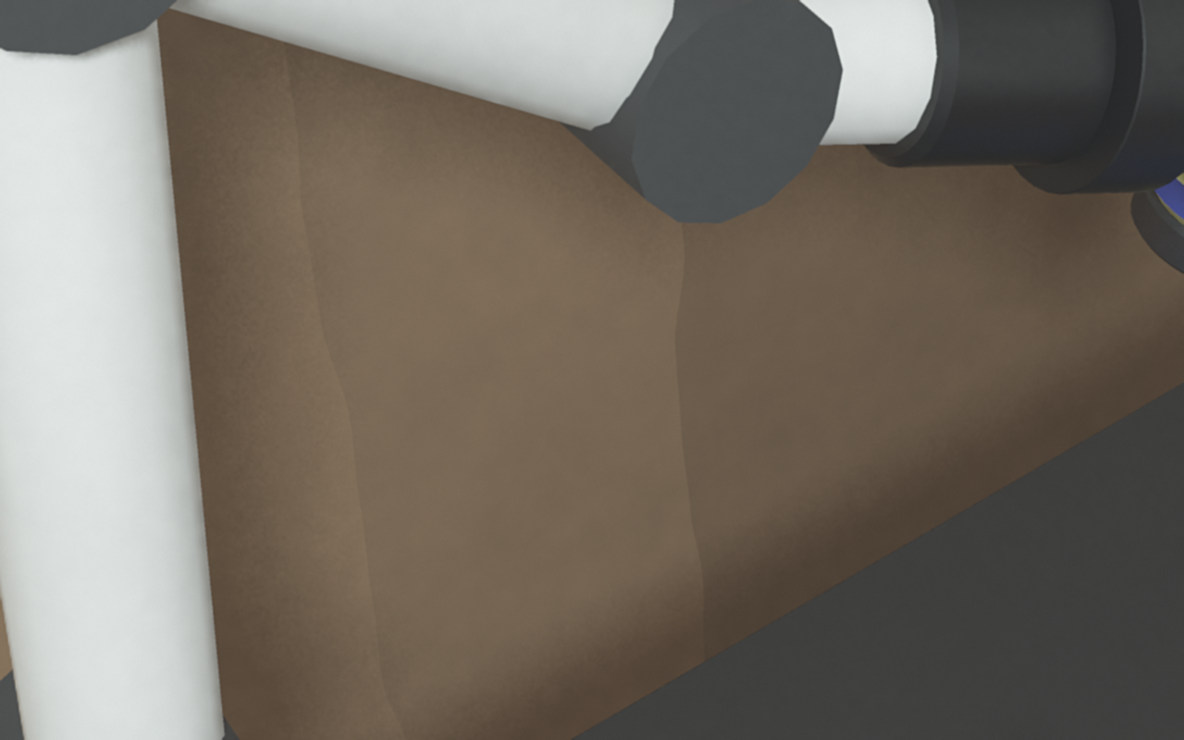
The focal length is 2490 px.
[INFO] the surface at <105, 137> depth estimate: 521 mm
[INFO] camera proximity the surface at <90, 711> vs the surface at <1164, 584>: the surface at <90, 711>
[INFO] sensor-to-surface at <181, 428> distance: 582 mm
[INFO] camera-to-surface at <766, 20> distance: 640 mm
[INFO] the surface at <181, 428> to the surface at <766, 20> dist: 184 mm
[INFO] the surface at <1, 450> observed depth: 569 mm
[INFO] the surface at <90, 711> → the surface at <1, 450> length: 80 mm
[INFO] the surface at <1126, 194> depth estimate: 1376 mm
